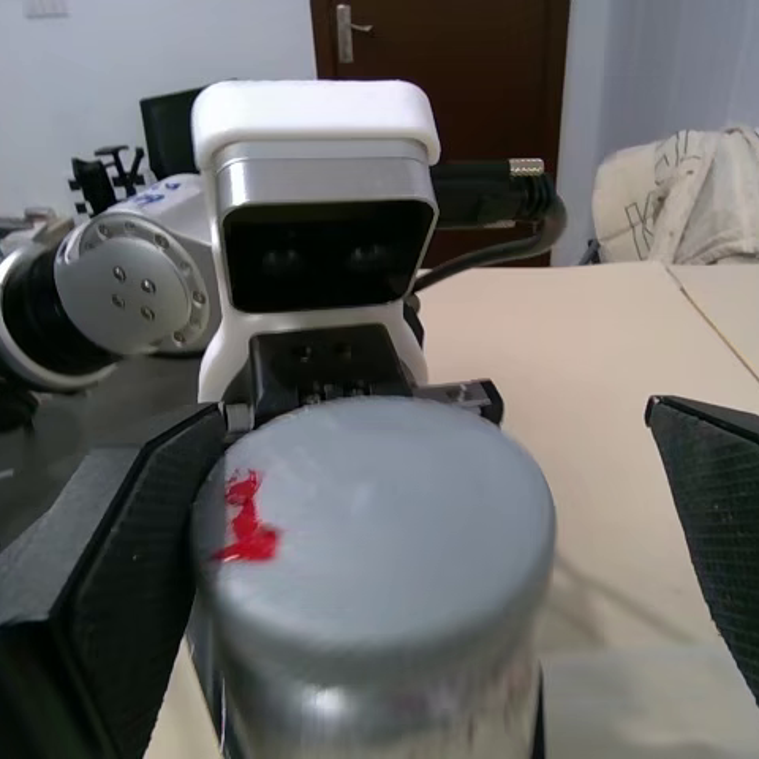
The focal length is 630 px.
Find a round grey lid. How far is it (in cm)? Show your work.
Position in the image: (375, 530)
Edges: (197, 561), (552, 510)
Size in the image = √((552 - 197)² + (561 - 510)²) = 359 px
Real size ≈ 4.3 cm
Distance from the camera = focal length · real size / size in the image = 630 · 4.3 / 359 = 7.5 cm
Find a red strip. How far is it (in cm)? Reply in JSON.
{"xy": [255, 538], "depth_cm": 7.6}
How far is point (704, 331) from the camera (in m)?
0.517
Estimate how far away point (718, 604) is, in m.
0.082
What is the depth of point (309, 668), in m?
0.066
